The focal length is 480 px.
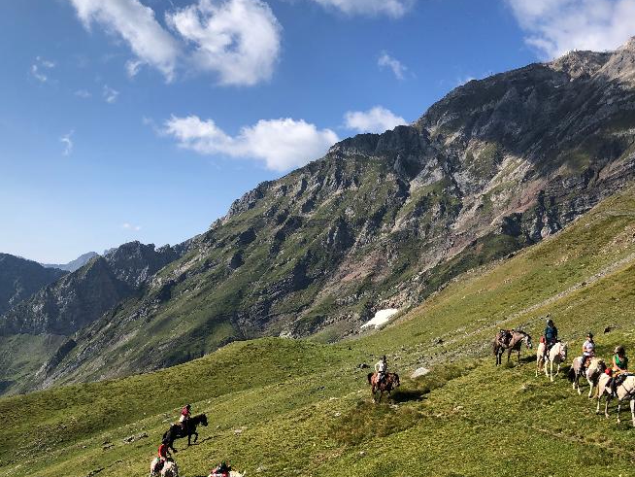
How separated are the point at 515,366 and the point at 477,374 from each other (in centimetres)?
345

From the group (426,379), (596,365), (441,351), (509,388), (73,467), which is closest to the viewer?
(596,365)

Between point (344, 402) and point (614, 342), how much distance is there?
24927mm

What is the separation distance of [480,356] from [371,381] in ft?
59.7

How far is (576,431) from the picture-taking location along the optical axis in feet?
88.1

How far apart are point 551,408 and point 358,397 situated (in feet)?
64.8

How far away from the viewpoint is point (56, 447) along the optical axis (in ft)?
218

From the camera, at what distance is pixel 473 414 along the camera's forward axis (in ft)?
111

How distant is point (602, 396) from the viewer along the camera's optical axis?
29.2 metres

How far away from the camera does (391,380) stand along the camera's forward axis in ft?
138

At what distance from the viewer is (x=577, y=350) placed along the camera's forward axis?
136 feet

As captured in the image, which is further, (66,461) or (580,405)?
(66,461)

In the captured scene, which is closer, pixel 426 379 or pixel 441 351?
pixel 426 379

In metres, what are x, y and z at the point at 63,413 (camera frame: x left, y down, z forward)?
(39.09, 27.21, 75.53)

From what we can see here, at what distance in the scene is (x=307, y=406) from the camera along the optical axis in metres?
51.6

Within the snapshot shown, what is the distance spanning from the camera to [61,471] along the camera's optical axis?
54.0m

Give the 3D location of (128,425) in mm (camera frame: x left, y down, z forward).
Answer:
(26346, 26433, 67926)

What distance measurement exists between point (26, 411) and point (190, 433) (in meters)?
44.4

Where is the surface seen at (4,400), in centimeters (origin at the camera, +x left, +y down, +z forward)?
(5130, 2689, 8097)

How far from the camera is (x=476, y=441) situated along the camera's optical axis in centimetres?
2973

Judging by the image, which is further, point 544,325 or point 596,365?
point 544,325

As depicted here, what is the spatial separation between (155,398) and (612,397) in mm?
68529

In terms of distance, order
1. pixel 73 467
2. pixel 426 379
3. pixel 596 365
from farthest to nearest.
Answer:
1. pixel 73 467
2. pixel 426 379
3. pixel 596 365
